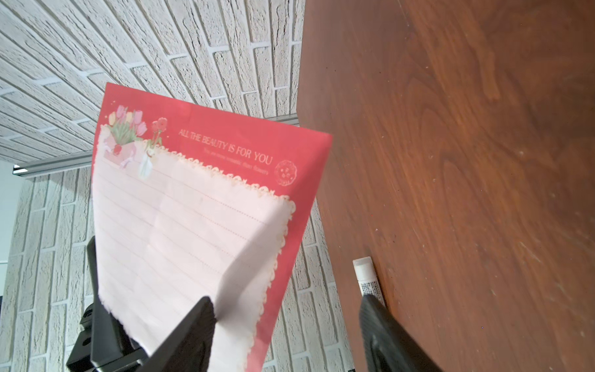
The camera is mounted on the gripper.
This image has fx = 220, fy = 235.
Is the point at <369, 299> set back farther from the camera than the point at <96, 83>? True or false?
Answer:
false
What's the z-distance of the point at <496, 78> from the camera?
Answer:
112 millimeters
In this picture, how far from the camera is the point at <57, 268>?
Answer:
628 millimeters
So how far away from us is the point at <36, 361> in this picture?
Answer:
568 millimeters
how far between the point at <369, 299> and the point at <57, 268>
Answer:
940 millimeters
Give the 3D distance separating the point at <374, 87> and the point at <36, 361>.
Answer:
1010 millimeters
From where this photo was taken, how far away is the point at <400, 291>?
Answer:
249 millimeters
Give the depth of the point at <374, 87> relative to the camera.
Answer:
221 millimeters
